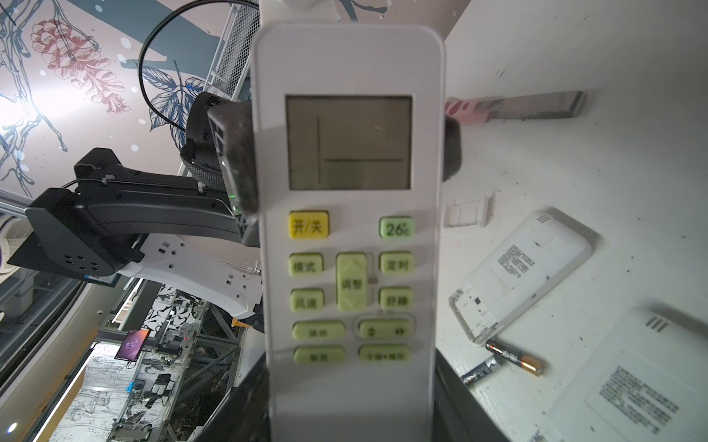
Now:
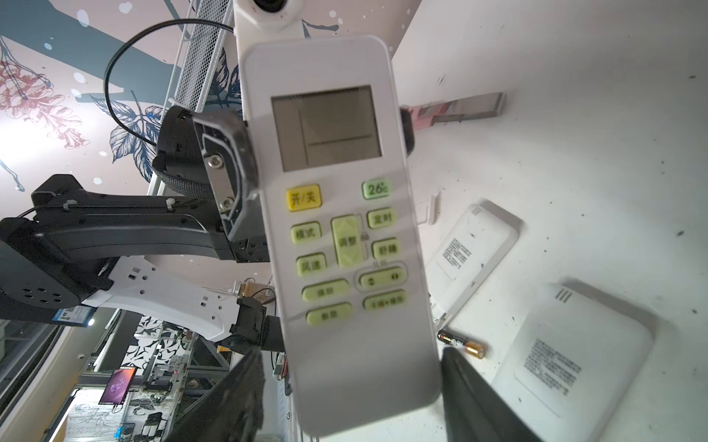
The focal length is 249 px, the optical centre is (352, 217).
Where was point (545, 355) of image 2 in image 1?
[629, 386]
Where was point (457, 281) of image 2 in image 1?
[515, 291]
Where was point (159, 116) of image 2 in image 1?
[199, 88]
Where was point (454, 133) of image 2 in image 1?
[515, 132]
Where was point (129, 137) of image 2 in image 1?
[168, 107]
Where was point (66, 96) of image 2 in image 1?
[112, 61]
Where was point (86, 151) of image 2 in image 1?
[126, 117]
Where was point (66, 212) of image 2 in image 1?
moved
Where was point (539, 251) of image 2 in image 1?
[620, 271]
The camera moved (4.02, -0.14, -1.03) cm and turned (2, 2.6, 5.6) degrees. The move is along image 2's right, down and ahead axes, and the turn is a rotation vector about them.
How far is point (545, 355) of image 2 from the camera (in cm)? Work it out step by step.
Same point in image 1: (629, 386)
Lens distortion: small, but non-square pixels can throw off triangulation
Estimated depth ≈ 16.2 cm
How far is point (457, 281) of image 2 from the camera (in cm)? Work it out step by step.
Same point in image 1: (515, 291)
Lens distortion: small
Corrected for the turn = (515, 291) rotated by (-2, -2.6, -5.6) degrees = (507, 283)
Parallax in x = 507 − 457 = 50 px
Pixels from centre = 507 − 352 = 155 px
Depth = (focal length × move right − pixels from centre × move ahead) / parallax = (249 × 4.02 − 155 × (-1.03)) / 50 = (1000.98 − (-159.65)) / 50 = 1160.63 / 50 = 23.2 cm
